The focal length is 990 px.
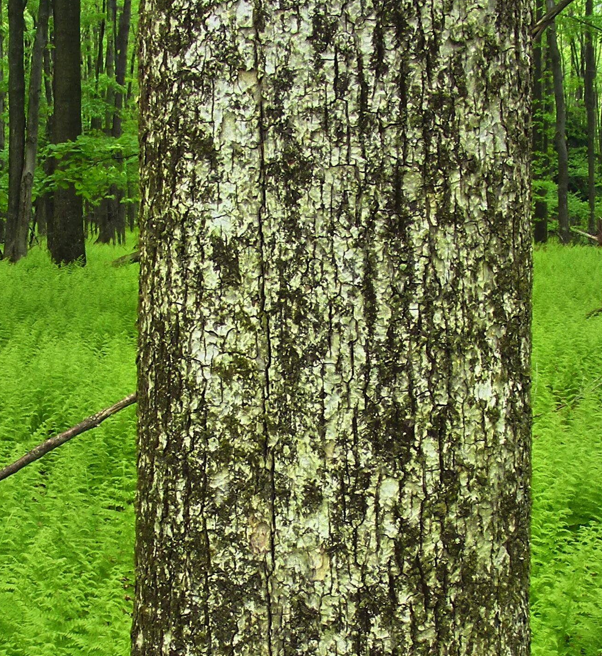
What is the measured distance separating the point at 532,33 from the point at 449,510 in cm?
107

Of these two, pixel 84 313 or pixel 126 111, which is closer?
pixel 84 313

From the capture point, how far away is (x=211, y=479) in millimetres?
2100

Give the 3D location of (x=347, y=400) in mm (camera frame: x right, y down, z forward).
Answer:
(93, 152, 2067)

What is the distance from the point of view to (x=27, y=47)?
38.7 m

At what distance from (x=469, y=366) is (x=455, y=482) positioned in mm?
248

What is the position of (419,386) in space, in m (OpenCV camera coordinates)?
(0.24, 0.13, 2.10)

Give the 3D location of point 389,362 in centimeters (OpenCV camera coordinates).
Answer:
(18, 8, 209)

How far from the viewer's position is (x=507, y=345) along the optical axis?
2245 mm

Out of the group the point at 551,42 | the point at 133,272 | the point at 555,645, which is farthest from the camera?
the point at 551,42

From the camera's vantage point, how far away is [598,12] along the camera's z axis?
45793mm

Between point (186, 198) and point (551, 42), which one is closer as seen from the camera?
point (186, 198)

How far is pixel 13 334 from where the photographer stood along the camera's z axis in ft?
35.0

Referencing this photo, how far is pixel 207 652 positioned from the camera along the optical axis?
207cm

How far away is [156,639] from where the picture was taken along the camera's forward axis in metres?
2.15

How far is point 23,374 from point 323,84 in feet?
22.3

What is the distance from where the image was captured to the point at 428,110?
2.15 meters

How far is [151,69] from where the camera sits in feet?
7.47

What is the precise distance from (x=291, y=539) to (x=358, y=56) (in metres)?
1.00

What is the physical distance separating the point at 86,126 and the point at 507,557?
3232cm

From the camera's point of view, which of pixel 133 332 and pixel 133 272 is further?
pixel 133 272

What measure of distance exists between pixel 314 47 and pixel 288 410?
744 mm

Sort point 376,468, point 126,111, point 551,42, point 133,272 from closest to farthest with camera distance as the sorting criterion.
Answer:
1. point 376,468
2. point 133,272
3. point 126,111
4. point 551,42
